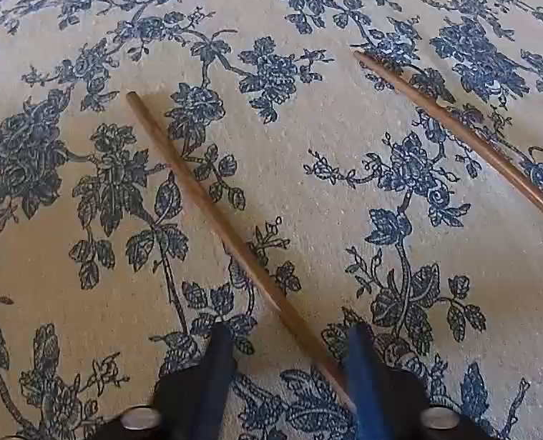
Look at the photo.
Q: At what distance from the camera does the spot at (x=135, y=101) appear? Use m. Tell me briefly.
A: In camera coordinates, the spot at (x=135, y=101) has a depth of 0.175 m.
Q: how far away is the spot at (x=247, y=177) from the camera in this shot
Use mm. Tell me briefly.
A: Looking through the camera, the spot at (x=247, y=177) is about 161 mm away.
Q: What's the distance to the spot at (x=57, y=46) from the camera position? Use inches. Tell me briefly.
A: Seen from the camera, the spot at (x=57, y=46) lies at a depth of 7.9 in.
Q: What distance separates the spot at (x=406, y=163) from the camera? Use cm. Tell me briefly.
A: The spot at (x=406, y=163) has a depth from the camera of 16.6 cm.
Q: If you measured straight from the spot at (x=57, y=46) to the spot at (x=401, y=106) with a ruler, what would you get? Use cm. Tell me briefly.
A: A string stretched from the spot at (x=57, y=46) to the spot at (x=401, y=106) would measure 17.7 cm.
